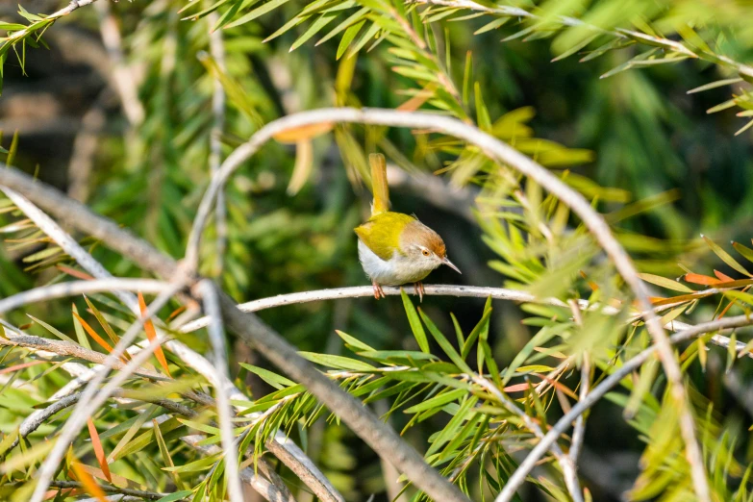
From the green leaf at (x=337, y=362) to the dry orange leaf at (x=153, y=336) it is 9.7 cm.
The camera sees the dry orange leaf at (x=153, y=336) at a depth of 53.3 cm.
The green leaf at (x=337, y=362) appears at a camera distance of 55.5 cm.
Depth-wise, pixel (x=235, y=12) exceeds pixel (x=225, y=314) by 11.9 cm.
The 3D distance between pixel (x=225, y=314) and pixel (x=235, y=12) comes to 19.5 cm.
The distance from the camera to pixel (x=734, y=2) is 44.7 cm.
